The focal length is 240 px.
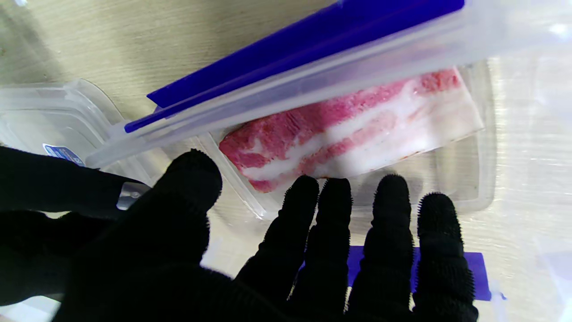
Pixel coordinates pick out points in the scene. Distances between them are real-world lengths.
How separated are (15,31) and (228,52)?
0.560 feet

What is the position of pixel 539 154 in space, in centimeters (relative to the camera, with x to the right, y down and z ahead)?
(11.8, -0.4, 11.4)

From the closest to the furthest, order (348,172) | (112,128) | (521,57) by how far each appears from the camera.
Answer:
1. (521,57)
2. (348,172)
3. (112,128)

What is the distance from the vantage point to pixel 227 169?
0.187m

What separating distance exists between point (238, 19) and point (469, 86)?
11.0 cm

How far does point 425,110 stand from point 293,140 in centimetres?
6.7

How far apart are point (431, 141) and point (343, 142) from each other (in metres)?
0.042

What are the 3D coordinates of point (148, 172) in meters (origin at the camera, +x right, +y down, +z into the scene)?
(-0.131, 0.010, 0.222)

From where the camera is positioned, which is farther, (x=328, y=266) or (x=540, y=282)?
(x=540, y=282)

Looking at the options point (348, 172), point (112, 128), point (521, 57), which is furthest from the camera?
point (112, 128)

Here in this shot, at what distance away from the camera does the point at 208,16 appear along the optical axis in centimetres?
12.1

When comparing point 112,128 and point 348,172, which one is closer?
point 348,172

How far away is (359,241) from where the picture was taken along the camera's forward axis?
188 mm

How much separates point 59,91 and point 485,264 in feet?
1.134

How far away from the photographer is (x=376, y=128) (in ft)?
0.397

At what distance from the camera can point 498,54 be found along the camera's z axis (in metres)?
0.096

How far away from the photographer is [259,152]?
15.4cm

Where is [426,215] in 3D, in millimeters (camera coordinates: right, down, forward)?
(67, 26, 121)

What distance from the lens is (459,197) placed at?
143mm

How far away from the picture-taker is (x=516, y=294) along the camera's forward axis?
0.585ft

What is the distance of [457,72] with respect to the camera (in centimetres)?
9.9

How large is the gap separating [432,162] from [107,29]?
8.00 inches

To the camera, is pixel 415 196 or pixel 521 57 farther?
pixel 415 196
